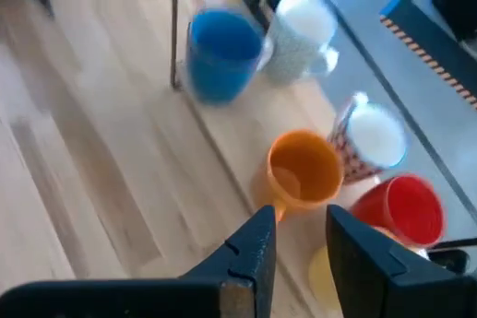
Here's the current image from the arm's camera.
How far laterally do the gripper fingers have to travel to be aligned with the patterned mug near (366, 137)?
Right by 92 millimeters
What's the distance from the claw tips to the blue mug near (225, 38)?
About 321 millimeters
Tell me which way, left or right, the TCP should go for the red mug near (399, 206).
Right
What distance along the pointing axis separates the jaws from the orange mug near (299, 178)?
About 268 millimeters
How far does the TCP still need to travel forward to reach the level of the red mug near (399, 206)?
About 244 millimeters
How far must the jaws travel forward to reach the level of the patterned mug near (366, 137)?
About 239 millimeters
